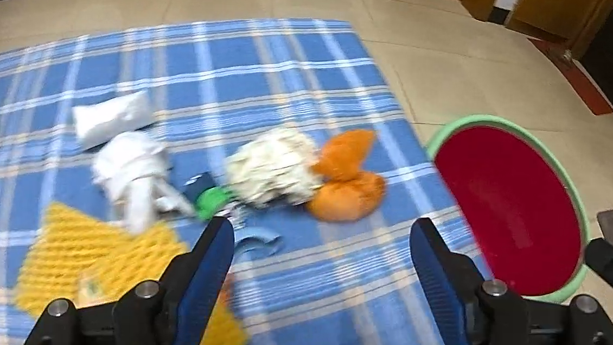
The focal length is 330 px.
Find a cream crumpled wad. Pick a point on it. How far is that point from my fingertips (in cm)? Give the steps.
Where the fingertips would meet: at (324, 223), depth ≈ 13.1 cm
Cream crumpled wad: at (276, 165), depth ≈ 21.1 cm
Ahead = object depth − fingertip depth = 21.1 − 13.1 = 8.0 cm
Right of the fingertips ≈ -3.1 cm
Down from the fingertips ≈ -1.6 cm
Distance = √(ahead² + right² + down²) = √(8.0² + (-3.1)² + (-1.6)²) = 8.7 cm
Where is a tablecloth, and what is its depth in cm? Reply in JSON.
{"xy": [319, 81], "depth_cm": 34.2}
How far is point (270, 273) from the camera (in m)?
0.209
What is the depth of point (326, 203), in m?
0.229
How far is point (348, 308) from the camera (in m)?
0.201
